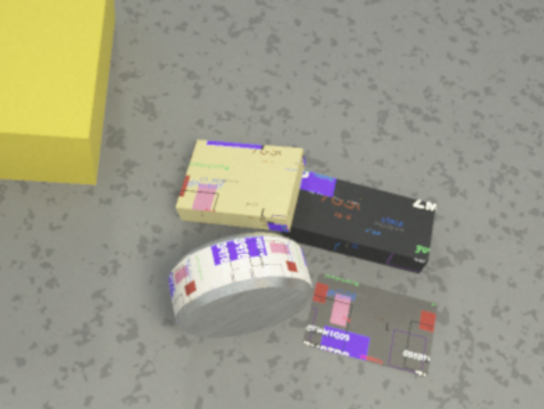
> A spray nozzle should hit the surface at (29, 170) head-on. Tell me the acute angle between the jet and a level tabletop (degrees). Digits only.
0
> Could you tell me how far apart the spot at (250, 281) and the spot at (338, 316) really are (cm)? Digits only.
11
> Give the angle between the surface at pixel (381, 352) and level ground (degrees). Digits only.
0
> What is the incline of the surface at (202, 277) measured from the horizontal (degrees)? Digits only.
38
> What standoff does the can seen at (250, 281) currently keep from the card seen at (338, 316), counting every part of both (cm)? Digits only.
2
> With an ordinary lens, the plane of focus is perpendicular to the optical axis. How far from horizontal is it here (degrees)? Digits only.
30
